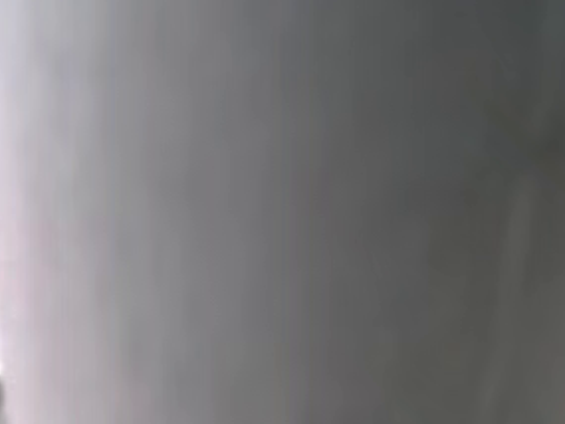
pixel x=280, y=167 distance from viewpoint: 0.048 m
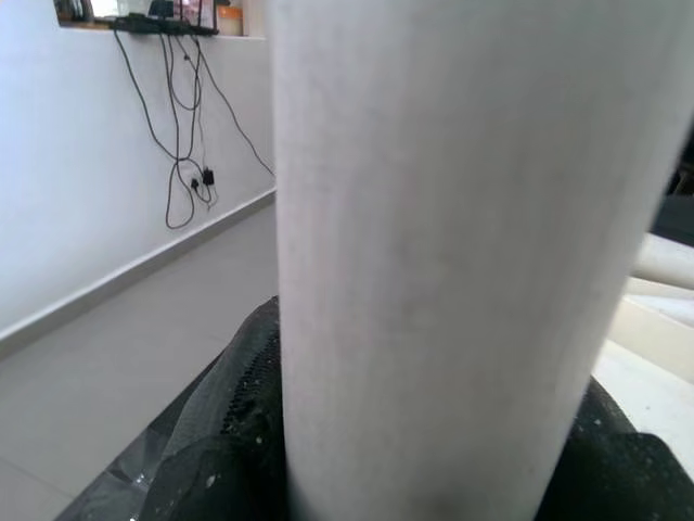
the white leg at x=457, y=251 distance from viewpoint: 0.051 m
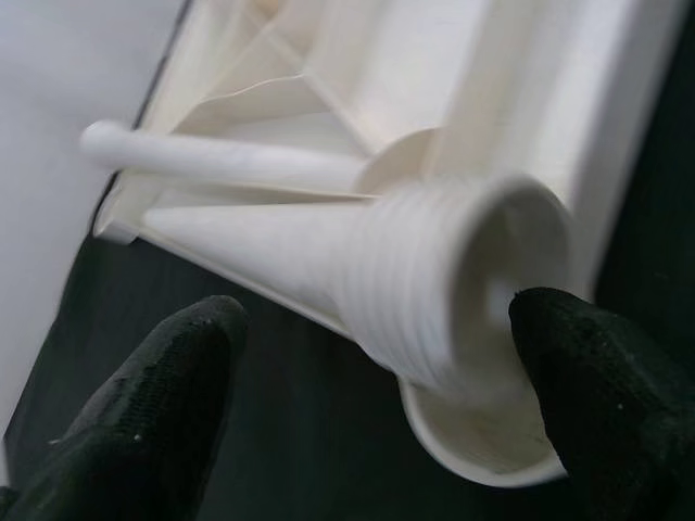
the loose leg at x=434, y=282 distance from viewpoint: 0.085 m
